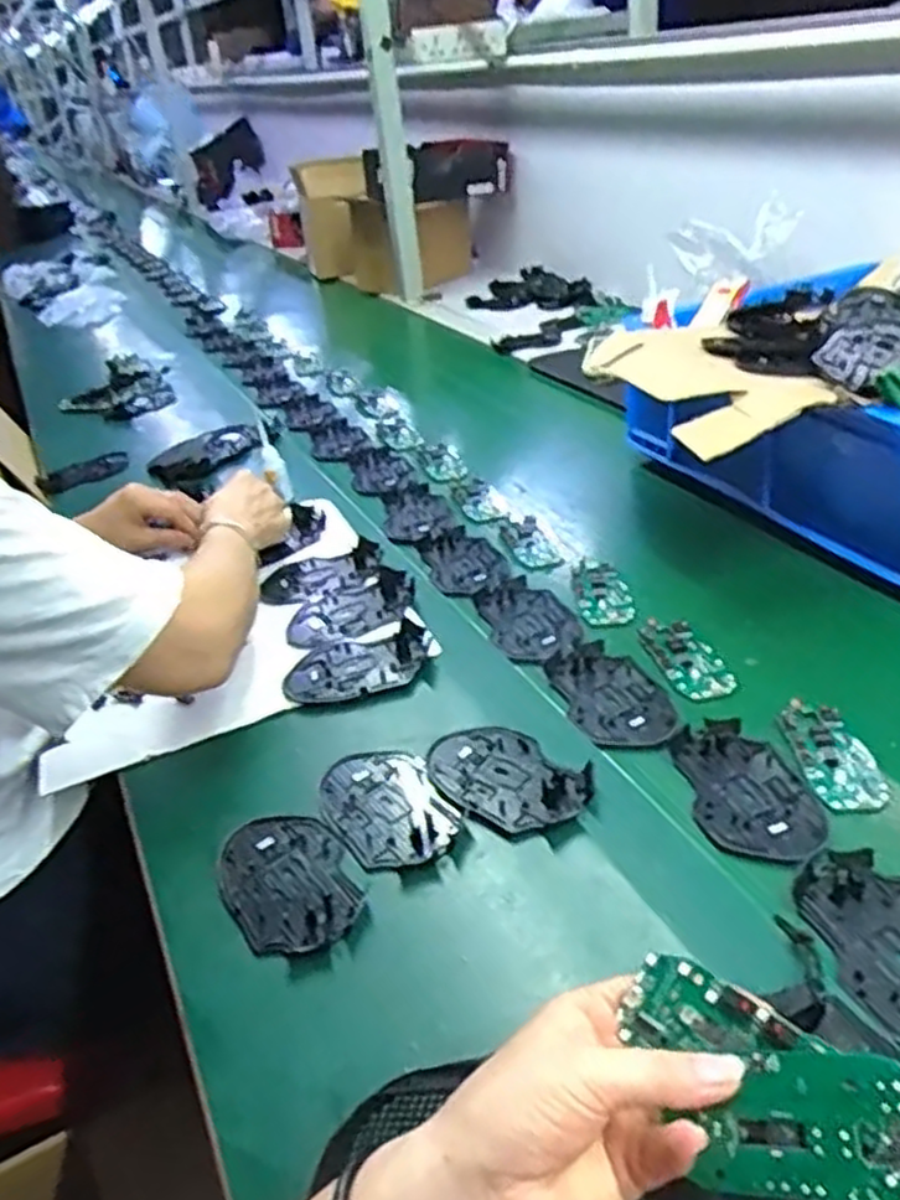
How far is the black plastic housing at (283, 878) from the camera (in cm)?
53.6
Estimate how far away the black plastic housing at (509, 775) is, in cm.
58.4
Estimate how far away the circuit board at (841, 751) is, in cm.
57.4
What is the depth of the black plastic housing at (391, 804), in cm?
57.8
